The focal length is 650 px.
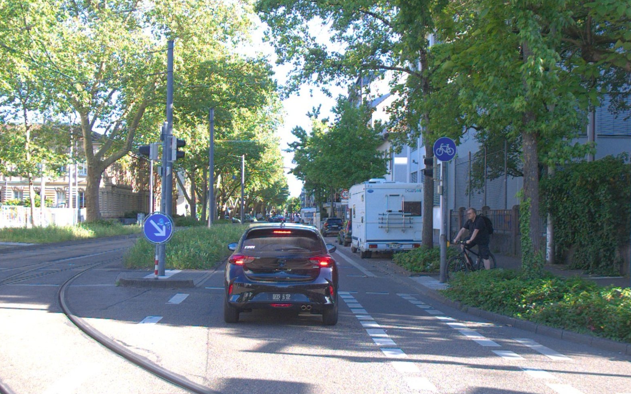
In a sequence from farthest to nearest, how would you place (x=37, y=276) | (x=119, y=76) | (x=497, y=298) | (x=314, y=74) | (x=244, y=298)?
(x=119, y=76) > (x=314, y=74) > (x=37, y=276) > (x=497, y=298) > (x=244, y=298)

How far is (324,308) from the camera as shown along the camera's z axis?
881 cm

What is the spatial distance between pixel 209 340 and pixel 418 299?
6292 millimetres

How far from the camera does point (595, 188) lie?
1759cm

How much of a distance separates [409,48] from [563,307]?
5.32 metres

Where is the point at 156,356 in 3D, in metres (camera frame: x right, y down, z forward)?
(-1.76, 1.69, 7.19)

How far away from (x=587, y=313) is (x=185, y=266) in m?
11.6

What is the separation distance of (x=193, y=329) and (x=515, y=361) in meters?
4.29

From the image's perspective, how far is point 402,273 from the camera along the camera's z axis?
19714mm

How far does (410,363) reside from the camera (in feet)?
23.7

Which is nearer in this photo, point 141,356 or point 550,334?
point 141,356

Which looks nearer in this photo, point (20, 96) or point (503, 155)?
point (503, 155)

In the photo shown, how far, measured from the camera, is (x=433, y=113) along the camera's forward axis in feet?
68.9

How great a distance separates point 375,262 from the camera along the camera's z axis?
24.5m

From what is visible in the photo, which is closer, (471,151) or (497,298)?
(497,298)

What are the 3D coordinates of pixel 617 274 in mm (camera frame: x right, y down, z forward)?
(7684, 1872, 16829)

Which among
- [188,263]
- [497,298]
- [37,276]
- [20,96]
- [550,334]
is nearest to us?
[550,334]

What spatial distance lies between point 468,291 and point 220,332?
5.41 meters

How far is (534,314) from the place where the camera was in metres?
10.3

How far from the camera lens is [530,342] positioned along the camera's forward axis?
8.84 metres

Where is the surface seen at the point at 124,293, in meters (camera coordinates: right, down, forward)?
(-3.85, 1.85, 13.08)

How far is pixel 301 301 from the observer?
348 inches

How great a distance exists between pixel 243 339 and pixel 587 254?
13356 mm
